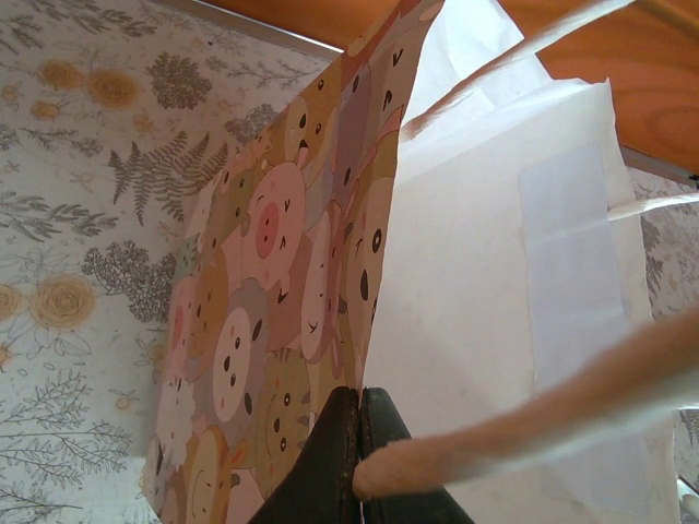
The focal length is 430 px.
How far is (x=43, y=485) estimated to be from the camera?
0.929 feet

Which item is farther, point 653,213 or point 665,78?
point 653,213

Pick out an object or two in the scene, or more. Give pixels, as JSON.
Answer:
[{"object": "blurred cord handle", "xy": [524, 415]}]

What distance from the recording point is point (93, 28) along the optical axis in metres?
0.387

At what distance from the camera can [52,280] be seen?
319 millimetres

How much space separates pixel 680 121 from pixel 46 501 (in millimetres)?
919

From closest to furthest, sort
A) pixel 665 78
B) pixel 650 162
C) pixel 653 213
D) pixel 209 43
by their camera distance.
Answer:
pixel 209 43
pixel 665 78
pixel 653 213
pixel 650 162

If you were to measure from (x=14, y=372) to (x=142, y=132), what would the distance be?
217 mm

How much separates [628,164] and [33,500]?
865 mm

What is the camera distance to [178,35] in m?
0.422

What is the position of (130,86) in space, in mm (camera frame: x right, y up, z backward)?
(-201, 159, -387)

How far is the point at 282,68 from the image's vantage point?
46.5cm

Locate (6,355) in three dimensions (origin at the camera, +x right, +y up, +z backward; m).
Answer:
(-0.240, -0.066, -0.294)

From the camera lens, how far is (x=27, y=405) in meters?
0.292

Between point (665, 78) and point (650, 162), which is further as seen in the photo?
point (650, 162)

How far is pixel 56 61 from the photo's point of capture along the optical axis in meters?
0.365

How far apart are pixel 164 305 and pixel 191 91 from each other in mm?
211

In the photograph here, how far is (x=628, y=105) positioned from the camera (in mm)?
642
